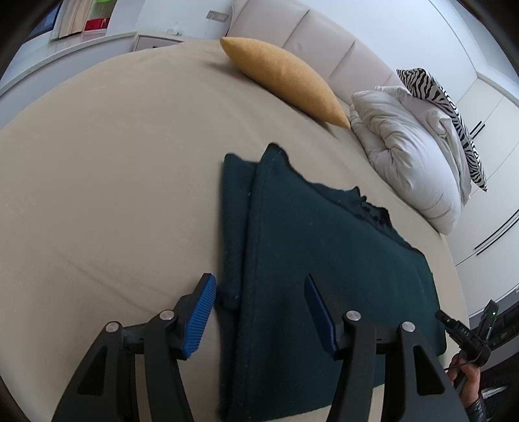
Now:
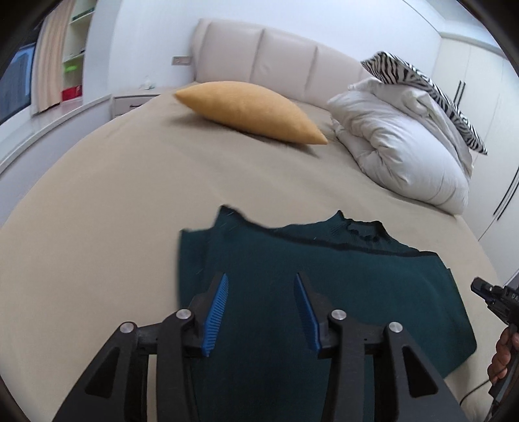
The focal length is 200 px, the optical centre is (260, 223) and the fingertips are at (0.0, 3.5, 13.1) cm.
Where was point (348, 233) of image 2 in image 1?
[361, 209]
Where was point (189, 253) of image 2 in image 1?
[237, 176]
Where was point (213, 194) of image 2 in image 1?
[253, 136]
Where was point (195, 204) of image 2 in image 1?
[236, 139]
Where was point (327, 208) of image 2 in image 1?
[345, 182]
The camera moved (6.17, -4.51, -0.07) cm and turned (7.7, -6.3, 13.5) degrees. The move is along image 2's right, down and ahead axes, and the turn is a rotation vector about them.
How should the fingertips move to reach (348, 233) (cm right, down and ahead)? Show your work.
In image 1: (361, 209)
Lens distortion: too large to triangulate
Depth ~ 29.2 cm
Right of the camera ~ 13.9 cm
Down from the camera ~ 1.6 cm
Offset = (right, down, depth) - fingertips = (13.9, 1.6, 29.2) - (0.0, 3.5, 13.1) = (13.9, -1.9, 16.1) cm
Is that point where the fingertips would close? no
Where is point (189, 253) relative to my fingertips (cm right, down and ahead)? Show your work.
In image 1: (237, 176)
Lens distortion: small
Without the rotation = (237, 176) rotated by (-7.7, 6.3, -13.5) degrees = (252, 208)
Parallax in x = 252 - 189 = 63 px
Pixels from centre = 252 - 260 = -8 px
Depth = (focal length * move right - pixels from centre * move ahead) / parallax = (200 * 6.17 - (-8) * (-0.07)) / 63 = (1234 - 0.56) / 63 = 1233.44 / 63 = 19.6 cm
Right of the camera ~ -7.3 cm
Down from the camera ~ 3.0 cm
Offset = (right, down, depth) - fingertips = (-7.3, 3.0, 19.6) - (0.0, 3.5, 13.1) = (-7.3, -0.5, 6.5) cm
Is that point where the fingertips would close? no
